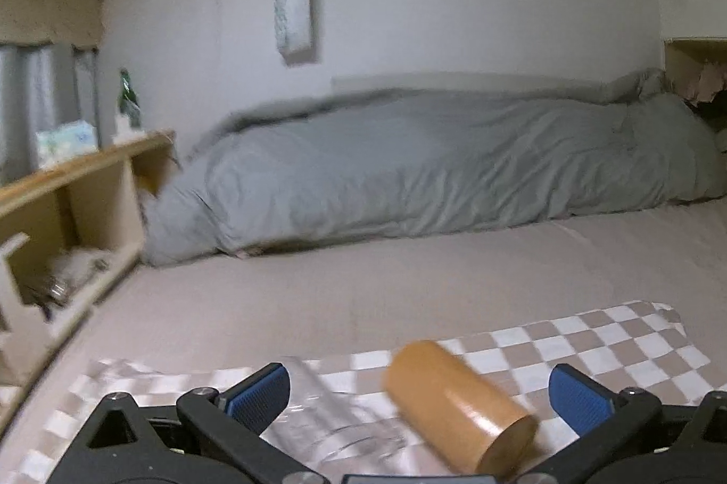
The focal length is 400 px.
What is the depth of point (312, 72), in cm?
115.4
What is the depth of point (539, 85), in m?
1.286
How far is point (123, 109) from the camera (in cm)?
97.6
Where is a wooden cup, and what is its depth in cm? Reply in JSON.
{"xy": [459, 410], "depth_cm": 27.7}
